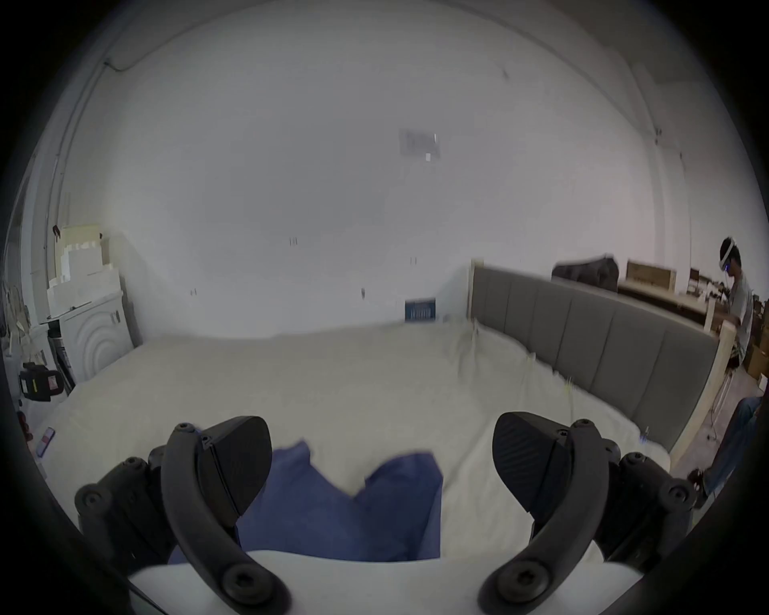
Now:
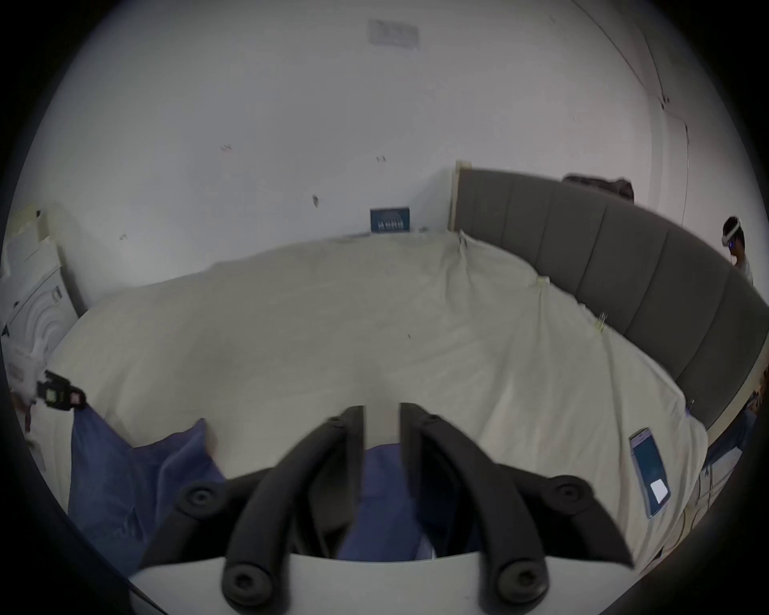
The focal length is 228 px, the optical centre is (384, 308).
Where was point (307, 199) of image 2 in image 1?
[355, 290]
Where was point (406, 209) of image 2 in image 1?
[433, 300]
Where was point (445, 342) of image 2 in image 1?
[456, 401]
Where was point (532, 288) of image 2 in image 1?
[522, 364]
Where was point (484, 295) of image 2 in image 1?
[485, 370]
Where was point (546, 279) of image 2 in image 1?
[533, 355]
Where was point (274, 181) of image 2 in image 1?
[332, 275]
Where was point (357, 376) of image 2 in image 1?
[403, 418]
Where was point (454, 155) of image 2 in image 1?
[471, 255]
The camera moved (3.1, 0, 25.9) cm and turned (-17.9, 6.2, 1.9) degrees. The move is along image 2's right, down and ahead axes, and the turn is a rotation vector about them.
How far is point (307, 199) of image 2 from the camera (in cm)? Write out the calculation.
In image 1: (355, 290)
Lens distortion: too large to triangulate
Depth by eye ≈ 79.6 cm
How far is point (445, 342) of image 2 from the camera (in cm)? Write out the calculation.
In image 1: (456, 401)
Lens distortion: too large to triangulate
Depth by eye ≈ 36.3 cm
